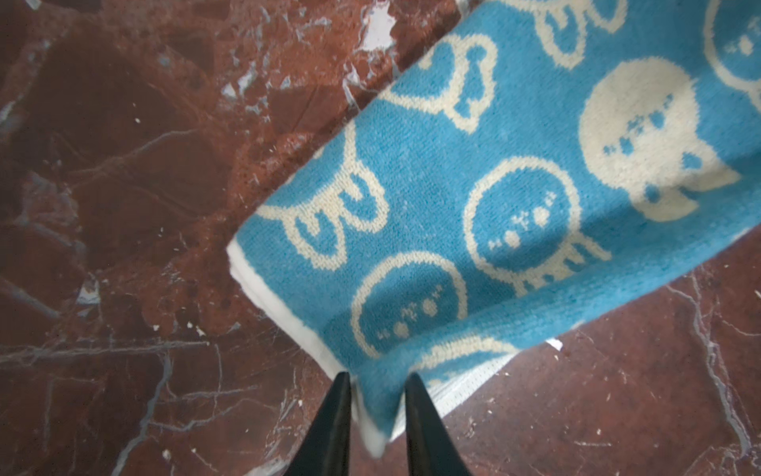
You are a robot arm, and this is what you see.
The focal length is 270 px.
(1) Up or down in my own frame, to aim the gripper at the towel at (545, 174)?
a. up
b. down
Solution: a
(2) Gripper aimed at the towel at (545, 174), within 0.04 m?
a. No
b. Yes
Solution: a
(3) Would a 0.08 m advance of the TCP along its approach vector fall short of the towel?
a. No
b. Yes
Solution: a
